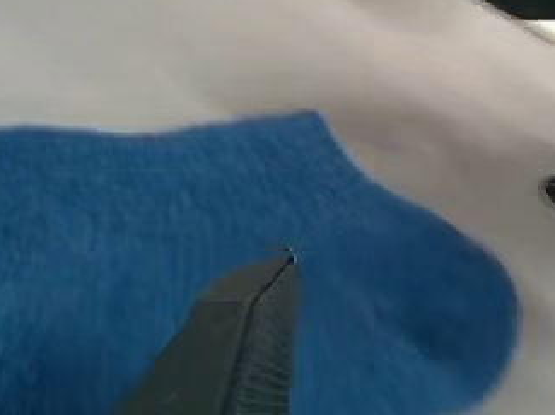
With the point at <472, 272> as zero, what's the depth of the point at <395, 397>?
about -3.3 cm

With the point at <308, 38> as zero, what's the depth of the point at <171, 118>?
about -4.9 cm

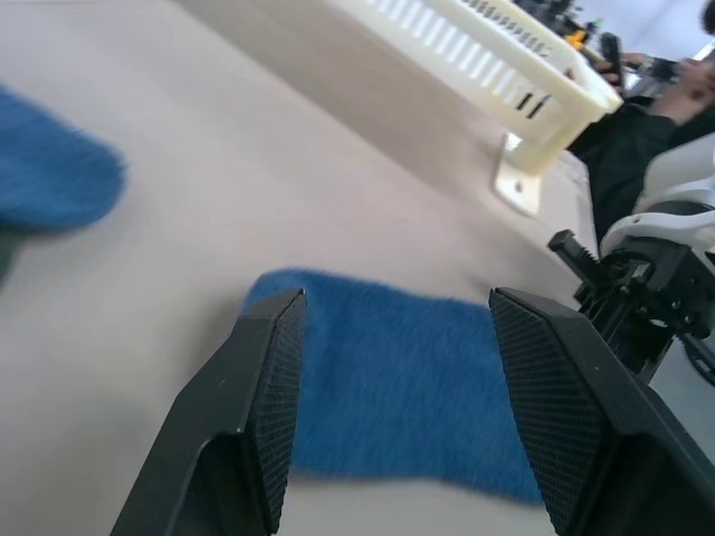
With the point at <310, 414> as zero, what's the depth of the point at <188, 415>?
about -8.7 cm

